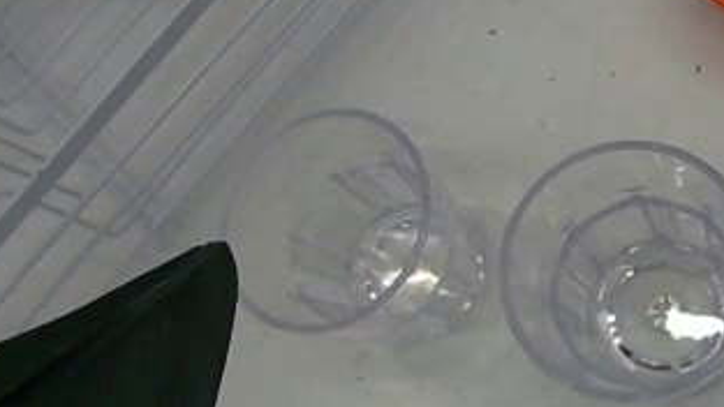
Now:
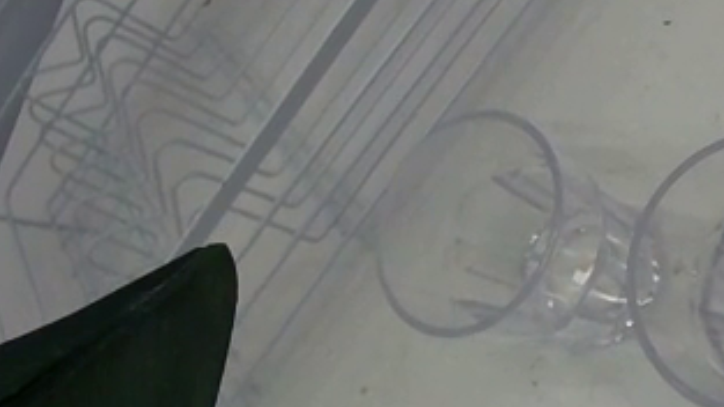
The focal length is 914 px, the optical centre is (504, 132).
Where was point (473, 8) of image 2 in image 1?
[286, 0]
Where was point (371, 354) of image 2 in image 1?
hidden
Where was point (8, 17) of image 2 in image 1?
out of view
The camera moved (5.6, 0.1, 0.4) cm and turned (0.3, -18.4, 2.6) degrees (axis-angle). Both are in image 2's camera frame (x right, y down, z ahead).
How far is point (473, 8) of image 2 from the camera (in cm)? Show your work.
Same point in image 1: (286, 0)
Lens distortion: small
With the camera's turn undone = (286, 0) rotated by (-0.3, 18.4, -2.6) degrees = (578, 11)
Shift in x = 578 - 473 = 105 px
Pixels from centre = 578 - 504 = 74 px
Depth = (focal length * move right - pixels from centre * move ahead) / shift = (914 * 5.6 - 74 * 0.4) / 105 = (5118.4 - 29.6) / 105 = 5088.8 / 105 = 48.5 cm
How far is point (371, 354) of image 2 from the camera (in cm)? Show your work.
Same point in image 1: hidden, so can't triangulate
Depth: about 44.2 cm
